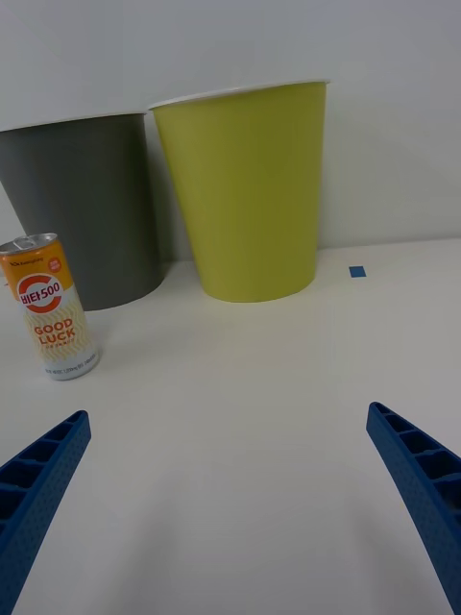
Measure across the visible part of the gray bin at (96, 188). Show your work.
Real size ≈ 23.2 cm
Edge pixels: (69, 121), (89, 310)
Size in the image = √((89 − 69)² + (310 − 121)²) = 190 px
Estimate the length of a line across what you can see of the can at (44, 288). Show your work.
Real size ≈ 14.0 cm
Edge pixels: (23, 236), (80, 375)
Size in the image = √((80 − 23)² + (375 − 236)²) = 150 px
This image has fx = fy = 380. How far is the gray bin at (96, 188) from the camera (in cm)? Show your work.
Distance = focal length × real size ÷ size in the image = 380 × 23.2 ÷ 190 = 46.4 cm
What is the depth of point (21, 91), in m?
0.544
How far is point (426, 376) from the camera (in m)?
0.306
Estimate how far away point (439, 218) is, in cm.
56.1
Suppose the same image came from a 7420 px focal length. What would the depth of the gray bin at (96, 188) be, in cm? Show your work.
Distance = focal length × real size ÷ size in the image = 7420 × 23.2 ÷ 190 = 906.0 cm
